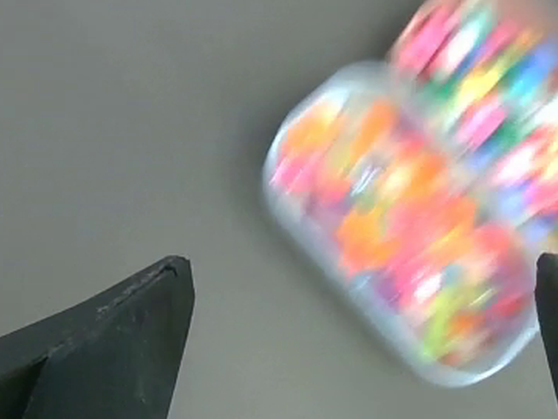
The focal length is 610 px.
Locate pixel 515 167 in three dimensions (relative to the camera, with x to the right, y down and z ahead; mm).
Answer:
(156, -27, 382)

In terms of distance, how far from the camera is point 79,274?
360mm

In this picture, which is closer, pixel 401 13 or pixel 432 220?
pixel 432 220

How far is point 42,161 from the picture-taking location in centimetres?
36.3

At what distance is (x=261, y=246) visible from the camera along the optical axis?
1.240ft

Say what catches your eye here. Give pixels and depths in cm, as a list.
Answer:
- candies (396, 229): 37.2 cm

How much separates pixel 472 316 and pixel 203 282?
169 mm

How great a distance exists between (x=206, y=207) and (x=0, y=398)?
0.298 metres

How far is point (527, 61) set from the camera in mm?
382

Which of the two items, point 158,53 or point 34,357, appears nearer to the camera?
point 34,357

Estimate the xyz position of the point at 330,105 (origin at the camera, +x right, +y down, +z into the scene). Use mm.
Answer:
(32, -63, 367)

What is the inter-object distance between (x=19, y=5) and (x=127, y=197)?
12.8 centimetres

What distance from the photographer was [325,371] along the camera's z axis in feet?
1.239

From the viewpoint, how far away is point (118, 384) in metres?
0.111

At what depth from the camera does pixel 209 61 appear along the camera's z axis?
383 mm

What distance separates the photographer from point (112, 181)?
1.207 feet

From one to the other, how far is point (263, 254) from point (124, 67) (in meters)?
0.141

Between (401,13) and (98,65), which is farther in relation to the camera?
(401,13)
